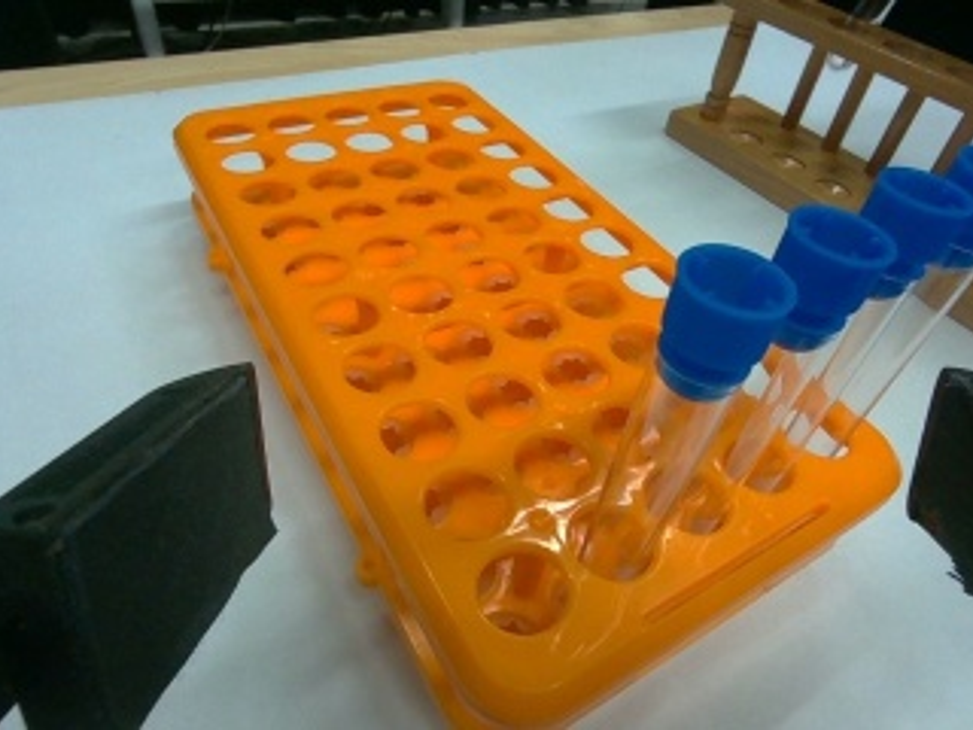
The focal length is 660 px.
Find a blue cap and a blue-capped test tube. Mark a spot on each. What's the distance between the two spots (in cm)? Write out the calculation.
Blue cap: pixel (716, 348), depth ~ 9.0 cm
Blue-capped test tube: pixel (743, 308), depth ~ 9.5 cm
Gap in the image plane ~ 0.8 cm
Depth gap = 9.5 - 9.0 = 0.5 cm
Distance = sqrt(gap in the image plane**2 + depth gap**2) = sqrt(0.8**2 + 0.5**2) = 0.9 cm
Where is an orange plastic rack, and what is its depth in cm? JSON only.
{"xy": [448, 281], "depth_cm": 19.5}
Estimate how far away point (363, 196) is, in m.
0.22
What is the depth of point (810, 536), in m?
0.15
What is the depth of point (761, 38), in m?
0.55
